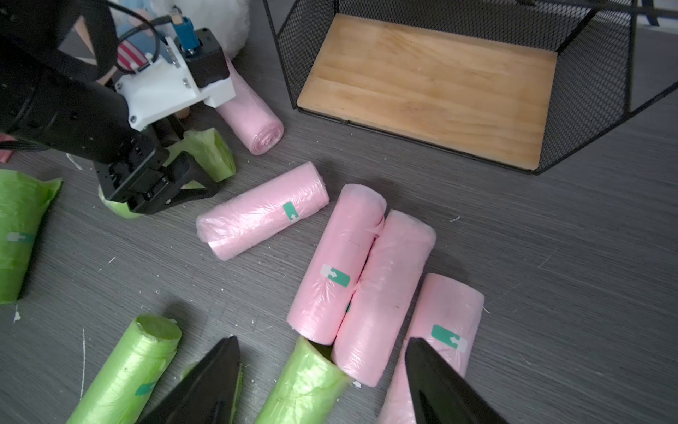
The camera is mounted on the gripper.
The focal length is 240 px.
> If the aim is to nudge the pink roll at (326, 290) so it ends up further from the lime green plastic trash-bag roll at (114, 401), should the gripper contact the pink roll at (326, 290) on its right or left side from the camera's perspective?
left
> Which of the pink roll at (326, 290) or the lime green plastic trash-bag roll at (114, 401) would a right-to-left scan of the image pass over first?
the pink roll
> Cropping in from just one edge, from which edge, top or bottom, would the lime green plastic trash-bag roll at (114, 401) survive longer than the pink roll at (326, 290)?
top
